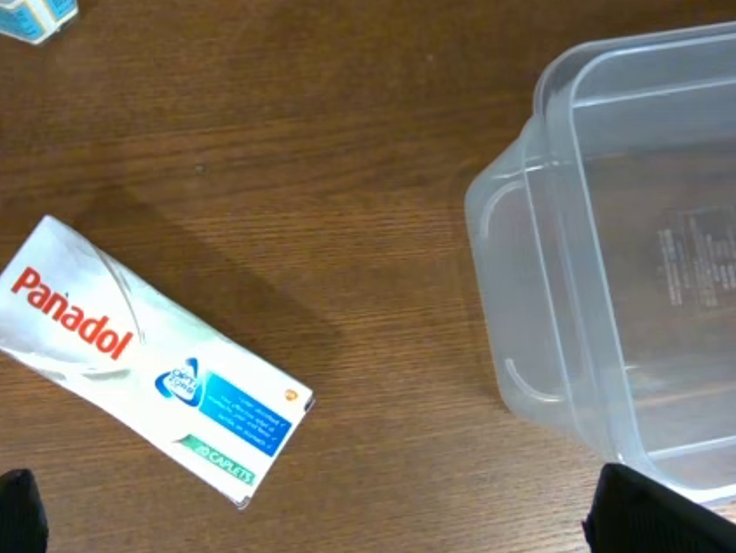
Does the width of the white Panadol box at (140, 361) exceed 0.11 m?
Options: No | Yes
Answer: No
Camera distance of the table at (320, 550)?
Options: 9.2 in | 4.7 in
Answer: 9.2 in
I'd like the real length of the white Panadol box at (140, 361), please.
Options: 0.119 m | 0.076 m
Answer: 0.119 m
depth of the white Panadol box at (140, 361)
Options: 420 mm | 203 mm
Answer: 203 mm
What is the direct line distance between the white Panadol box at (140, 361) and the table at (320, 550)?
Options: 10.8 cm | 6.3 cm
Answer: 10.8 cm
